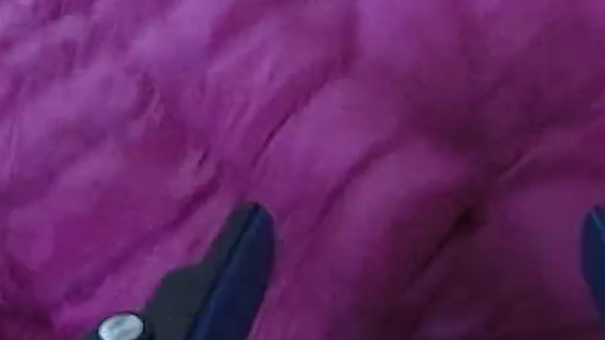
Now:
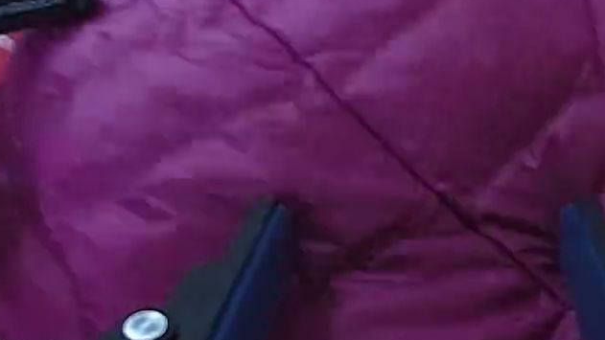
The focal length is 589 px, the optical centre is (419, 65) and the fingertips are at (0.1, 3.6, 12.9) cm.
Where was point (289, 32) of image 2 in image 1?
[145, 61]
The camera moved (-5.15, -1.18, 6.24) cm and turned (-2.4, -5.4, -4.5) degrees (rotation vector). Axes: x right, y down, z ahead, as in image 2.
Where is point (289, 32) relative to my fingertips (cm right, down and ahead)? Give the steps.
Match in image 1: (145, 61)
Lens distortion: too large to triangulate
Estimated depth: about 17.0 cm
Right of the camera = (x - centre x) * depth / focal length = (289 - 419) * 17.0 / 589 = -3.8 cm
Down from the camera = (y - centre y) * depth / focal length = (32 - 65) * 17.0 / 589 = -1.0 cm
From the fingertips = (right, down, depth) - fingertips = (-3.8, -1.0, 17.0) - (0.1, 3.6, 12.9) = (-3.9, -4.6, 4.1) cm
Between the fingers? no
